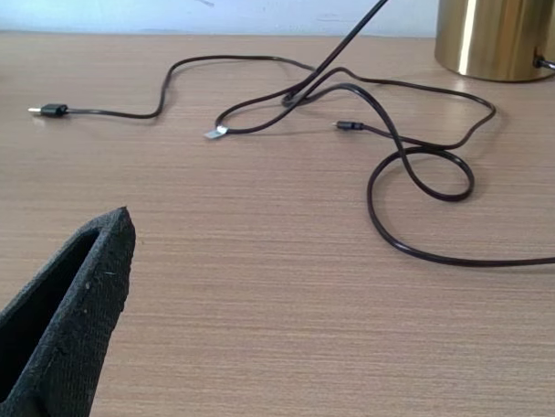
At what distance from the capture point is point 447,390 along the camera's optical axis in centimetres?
26.0

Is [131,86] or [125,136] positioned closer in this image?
[125,136]

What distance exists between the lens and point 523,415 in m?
0.246

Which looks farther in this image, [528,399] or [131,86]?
[131,86]

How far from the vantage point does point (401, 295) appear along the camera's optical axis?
0.311m

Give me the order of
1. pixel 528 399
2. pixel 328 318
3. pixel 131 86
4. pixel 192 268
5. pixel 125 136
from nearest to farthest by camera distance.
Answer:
pixel 528 399 < pixel 328 318 < pixel 192 268 < pixel 125 136 < pixel 131 86

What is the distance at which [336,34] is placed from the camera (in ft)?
2.060

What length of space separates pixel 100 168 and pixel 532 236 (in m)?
0.291

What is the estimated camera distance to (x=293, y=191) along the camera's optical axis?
395 millimetres

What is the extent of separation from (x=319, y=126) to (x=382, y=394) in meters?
0.253

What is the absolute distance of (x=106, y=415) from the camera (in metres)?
0.259

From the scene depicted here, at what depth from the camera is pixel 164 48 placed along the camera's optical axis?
0.610 m

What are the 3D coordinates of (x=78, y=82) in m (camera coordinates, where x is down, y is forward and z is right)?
(-0.110, 0.547, -0.175)

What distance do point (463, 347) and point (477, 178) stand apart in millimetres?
155

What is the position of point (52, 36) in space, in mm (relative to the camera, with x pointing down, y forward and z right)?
(-179, 648, -234)

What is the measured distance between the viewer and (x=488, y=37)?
1.638ft

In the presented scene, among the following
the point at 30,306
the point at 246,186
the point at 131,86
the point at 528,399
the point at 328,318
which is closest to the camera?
the point at 30,306

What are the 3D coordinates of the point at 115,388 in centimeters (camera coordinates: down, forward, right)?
(8.2, 27.1, -7.4)

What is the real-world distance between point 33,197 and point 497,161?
0.318 m

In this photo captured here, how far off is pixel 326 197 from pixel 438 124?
0.132m

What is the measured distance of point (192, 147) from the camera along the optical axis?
1.463 feet

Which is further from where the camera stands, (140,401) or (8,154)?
(8,154)

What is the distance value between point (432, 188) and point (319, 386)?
178 millimetres
